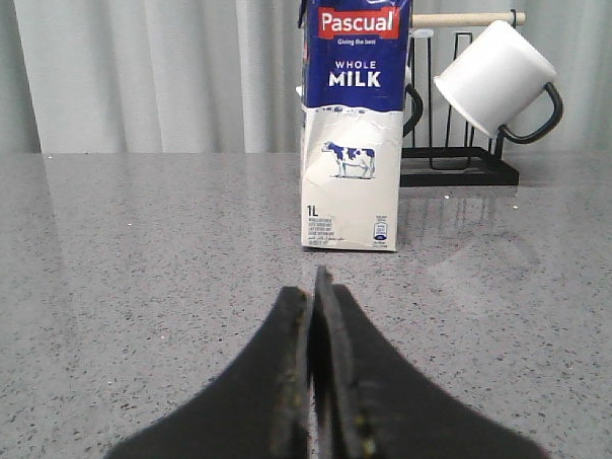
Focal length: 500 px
I'd like to know which is nearer the camera: point (287,332) or point (459,327).
a: point (287,332) b: point (459,327)
=> a
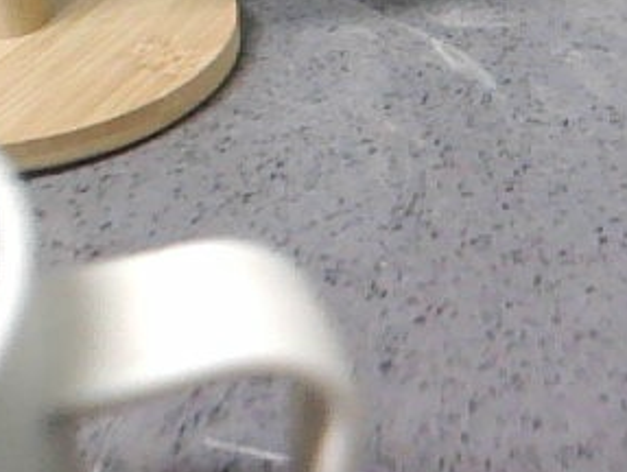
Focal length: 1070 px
I'd like to know which is nearer the camera: point (66,42) or point (184,287).
a: point (184,287) b: point (66,42)
=> a
